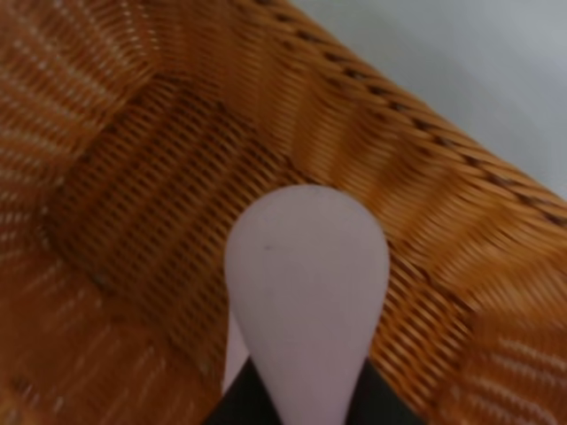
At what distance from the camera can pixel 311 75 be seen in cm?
22.0

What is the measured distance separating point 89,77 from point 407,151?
15.8 centimetres

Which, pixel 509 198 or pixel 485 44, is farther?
pixel 485 44

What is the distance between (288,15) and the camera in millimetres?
211

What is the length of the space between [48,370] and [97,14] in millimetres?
158

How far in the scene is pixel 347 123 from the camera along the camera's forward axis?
22.8 centimetres

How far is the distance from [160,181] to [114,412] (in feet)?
0.38

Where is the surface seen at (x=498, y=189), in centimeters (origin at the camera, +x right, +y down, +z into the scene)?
(8.2, -1.0, 20.4)

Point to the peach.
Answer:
(306,287)

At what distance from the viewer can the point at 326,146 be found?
25.1 cm

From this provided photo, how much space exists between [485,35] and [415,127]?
4.92 inches

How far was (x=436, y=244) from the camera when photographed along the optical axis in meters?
0.25

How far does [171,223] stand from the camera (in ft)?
0.91

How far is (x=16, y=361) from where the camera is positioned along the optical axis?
0.21 meters

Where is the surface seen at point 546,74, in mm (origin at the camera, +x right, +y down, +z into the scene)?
(143, -76, 291)

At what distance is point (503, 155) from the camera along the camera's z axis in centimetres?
28.8

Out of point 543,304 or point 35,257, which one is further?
point 35,257

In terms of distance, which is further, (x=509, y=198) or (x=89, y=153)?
(x=89, y=153)
